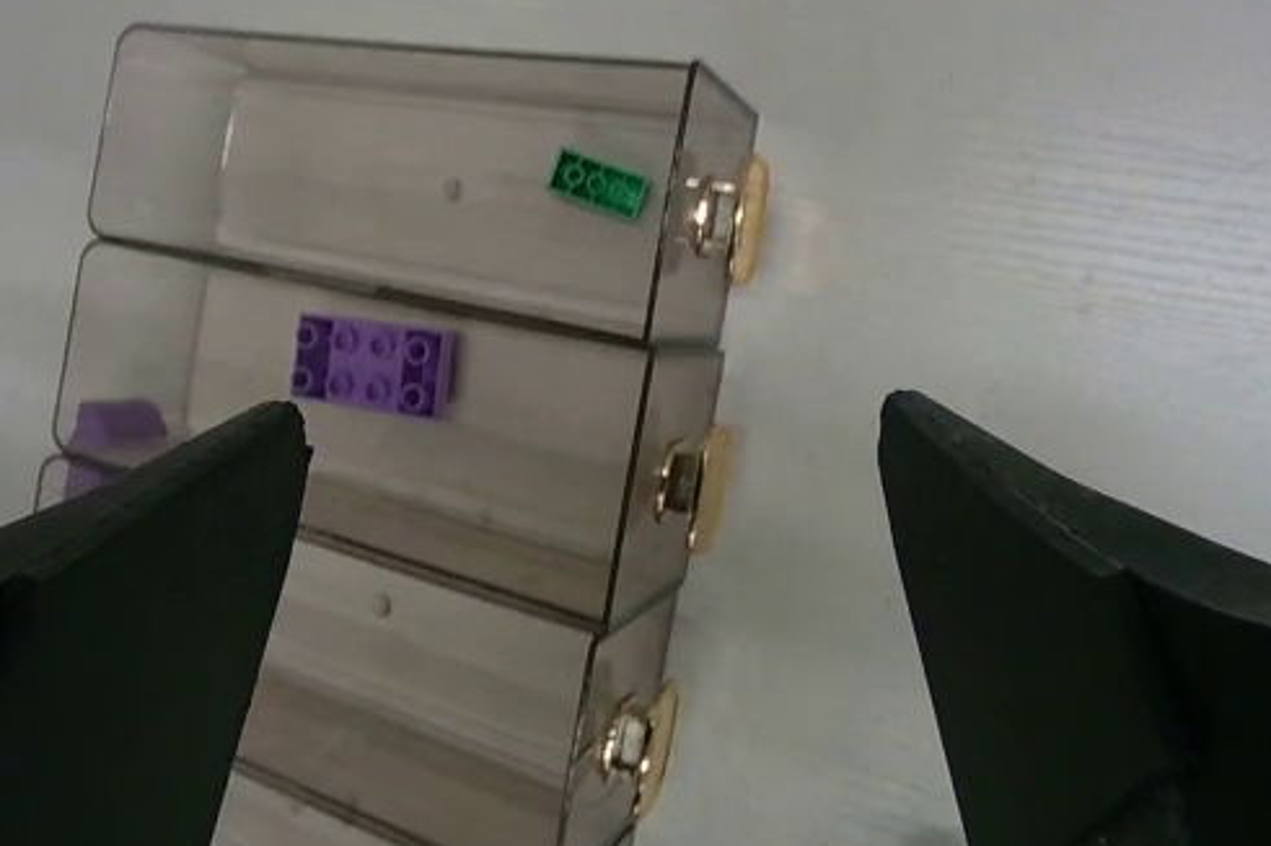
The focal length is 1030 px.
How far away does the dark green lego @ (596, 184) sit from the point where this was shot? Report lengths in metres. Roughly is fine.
It's about 0.34 m away.
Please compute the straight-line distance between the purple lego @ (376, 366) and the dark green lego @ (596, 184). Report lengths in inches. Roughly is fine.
~4 in
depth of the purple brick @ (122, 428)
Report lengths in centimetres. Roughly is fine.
Roughly 39 cm.
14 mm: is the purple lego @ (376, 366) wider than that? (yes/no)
Yes
